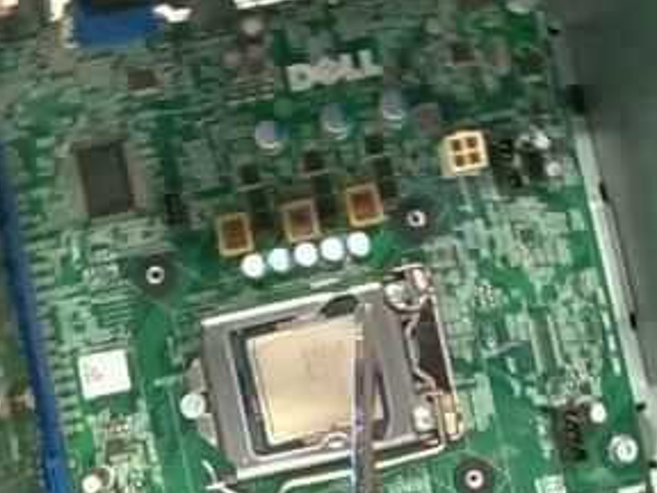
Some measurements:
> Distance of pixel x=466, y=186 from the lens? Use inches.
10.2 in
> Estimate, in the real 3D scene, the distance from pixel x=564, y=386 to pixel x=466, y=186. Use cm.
6.3 cm
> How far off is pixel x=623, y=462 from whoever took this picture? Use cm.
25.3 cm
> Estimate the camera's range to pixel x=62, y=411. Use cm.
24.7 cm
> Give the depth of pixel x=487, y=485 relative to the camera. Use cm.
25.2 cm
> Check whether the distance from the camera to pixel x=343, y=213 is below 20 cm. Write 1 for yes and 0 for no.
0
